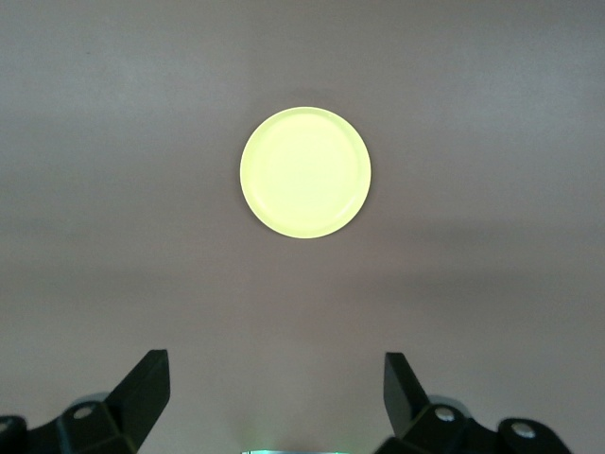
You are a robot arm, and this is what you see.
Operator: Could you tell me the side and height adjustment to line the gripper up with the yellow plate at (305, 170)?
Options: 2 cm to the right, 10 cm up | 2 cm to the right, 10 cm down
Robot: 2 cm to the right, 10 cm up
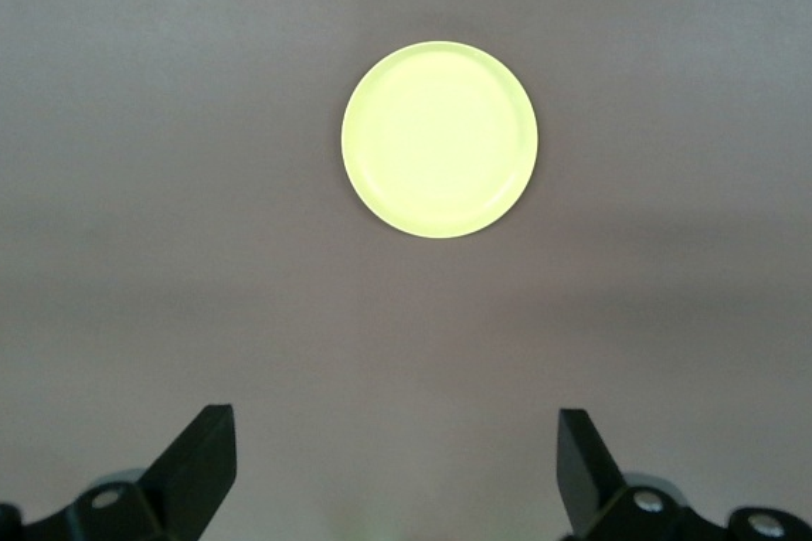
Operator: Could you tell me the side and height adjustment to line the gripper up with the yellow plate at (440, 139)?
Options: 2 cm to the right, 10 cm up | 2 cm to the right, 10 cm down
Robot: 2 cm to the right, 10 cm up
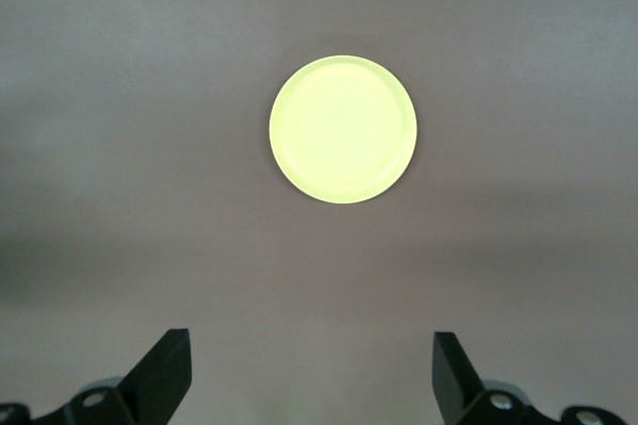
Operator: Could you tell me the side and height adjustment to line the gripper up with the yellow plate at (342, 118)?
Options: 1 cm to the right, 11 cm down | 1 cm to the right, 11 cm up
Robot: 1 cm to the right, 11 cm up
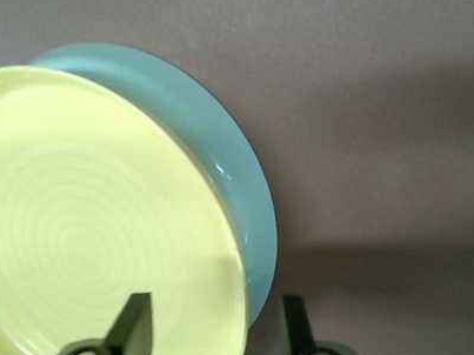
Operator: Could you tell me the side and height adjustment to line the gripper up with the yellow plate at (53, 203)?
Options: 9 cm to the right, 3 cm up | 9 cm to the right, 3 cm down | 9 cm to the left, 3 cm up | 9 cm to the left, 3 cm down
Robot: 9 cm to the left, 3 cm up
